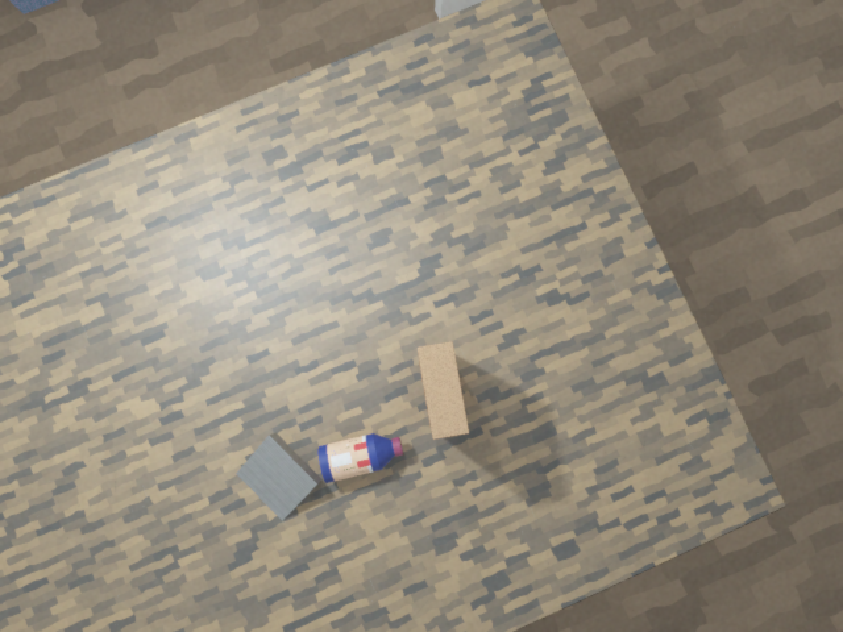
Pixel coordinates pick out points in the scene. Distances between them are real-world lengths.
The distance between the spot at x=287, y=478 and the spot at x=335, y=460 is 92 mm.
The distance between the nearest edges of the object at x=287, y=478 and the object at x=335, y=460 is 12 mm.
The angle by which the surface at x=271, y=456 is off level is 28°.
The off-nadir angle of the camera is 6°.
